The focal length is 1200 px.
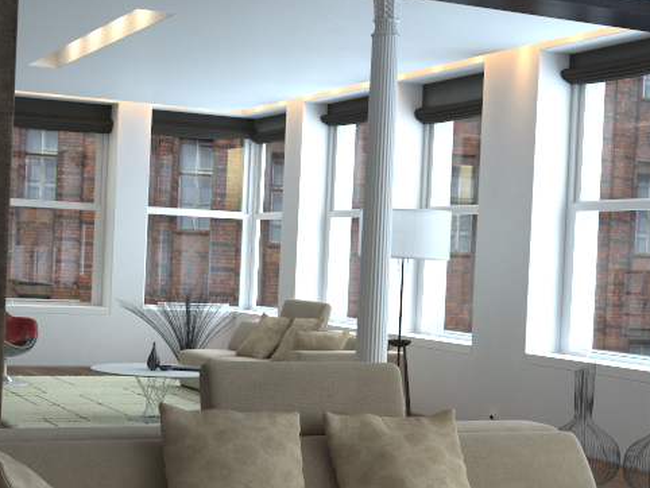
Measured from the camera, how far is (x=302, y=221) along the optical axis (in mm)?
12808

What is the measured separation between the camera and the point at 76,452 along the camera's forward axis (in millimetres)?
3775

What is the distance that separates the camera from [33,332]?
11.4 meters

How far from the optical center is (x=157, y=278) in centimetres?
1398

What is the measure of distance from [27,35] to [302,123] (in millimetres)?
4064

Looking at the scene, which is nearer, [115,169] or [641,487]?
[641,487]

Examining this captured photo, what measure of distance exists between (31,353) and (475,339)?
5396mm

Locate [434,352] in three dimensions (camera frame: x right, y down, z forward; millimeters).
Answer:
(938, 937, 10416)

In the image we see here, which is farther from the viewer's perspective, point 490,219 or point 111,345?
point 111,345

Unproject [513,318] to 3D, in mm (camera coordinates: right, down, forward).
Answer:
(1456, 586, 9496)

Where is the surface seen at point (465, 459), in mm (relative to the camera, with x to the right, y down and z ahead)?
(514, 791, 4444)

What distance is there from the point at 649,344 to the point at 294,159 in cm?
523

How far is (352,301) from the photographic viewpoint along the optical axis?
12.4 meters

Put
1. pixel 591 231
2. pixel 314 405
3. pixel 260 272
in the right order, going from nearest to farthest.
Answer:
1. pixel 314 405
2. pixel 591 231
3. pixel 260 272

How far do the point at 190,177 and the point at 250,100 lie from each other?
69.6 inches

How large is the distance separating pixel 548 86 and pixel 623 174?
0.92 metres

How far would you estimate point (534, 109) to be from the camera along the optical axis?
9.40m

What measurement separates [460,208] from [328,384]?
260 inches

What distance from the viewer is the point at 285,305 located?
37.1 feet

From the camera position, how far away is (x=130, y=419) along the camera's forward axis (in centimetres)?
911

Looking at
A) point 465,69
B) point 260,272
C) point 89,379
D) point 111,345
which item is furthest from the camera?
point 260,272

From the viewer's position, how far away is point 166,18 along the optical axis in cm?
851

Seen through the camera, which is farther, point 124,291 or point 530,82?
point 124,291
